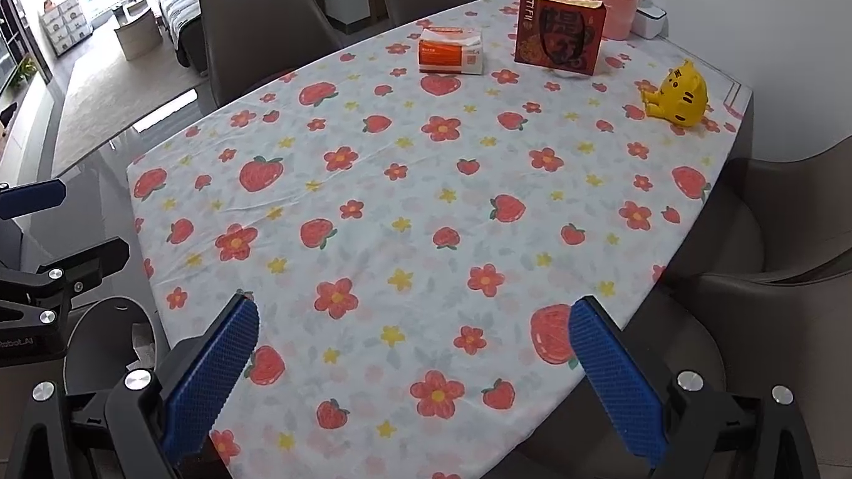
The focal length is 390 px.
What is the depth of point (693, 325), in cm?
65.7
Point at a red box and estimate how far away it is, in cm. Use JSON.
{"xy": [562, 23], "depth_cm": 67.2}
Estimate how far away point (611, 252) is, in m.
0.467
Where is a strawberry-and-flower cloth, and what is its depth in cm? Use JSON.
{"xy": [415, 229], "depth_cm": 51.3}
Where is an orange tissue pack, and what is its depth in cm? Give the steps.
Pixel: (443, 49)
Opposite edges: (417, 48), (483, 51)
Apparent size = sqrt((483 - 417)^2 + (51 - 48)^2) = 66 px
Physical size ≈ 12.7 cm
Distance from the camera = focal length * physical size / apparent size = 390 * 12.7 / 66 = 75.0 cm
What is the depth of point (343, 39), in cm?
251.1
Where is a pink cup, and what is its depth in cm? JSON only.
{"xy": [621, 0], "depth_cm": 77.9}
